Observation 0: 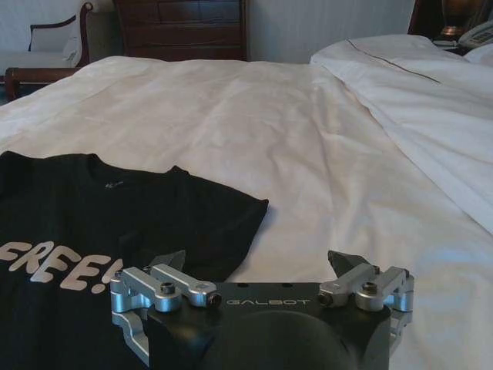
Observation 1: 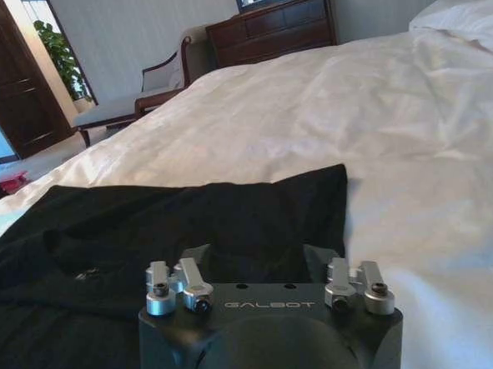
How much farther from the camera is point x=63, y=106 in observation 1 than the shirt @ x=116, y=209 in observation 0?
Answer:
441 centimetres
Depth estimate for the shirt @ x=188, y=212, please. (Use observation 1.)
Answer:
44 centimetres
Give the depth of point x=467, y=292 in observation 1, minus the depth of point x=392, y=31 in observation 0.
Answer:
-263 centimetres
